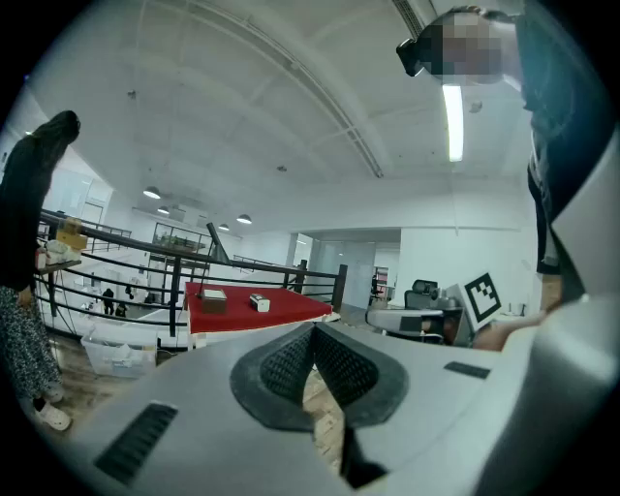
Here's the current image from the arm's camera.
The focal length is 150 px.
Could you estimate how far the container @ (213, 298) is from the camera? No need to be exact. Spell it out. seventy-two centimetres
Could you estimate how far point (331, 264) is from the camera? No need to be exact. Spell it out. five hundred forty centimetres
Could you estimate how far point (229, 140) is from the camera? No need to be exact. Spell it out. two hundred eighty-four centimetres
Could you estimate how far point (225, 191) is from the camera? No need to be exact. Spell it out. five hundred eighteen centimetres
Could you estimate how far point (332, 244) is from the camera? No need to be exact. Spell it out. five hundred fifty-four centimetres
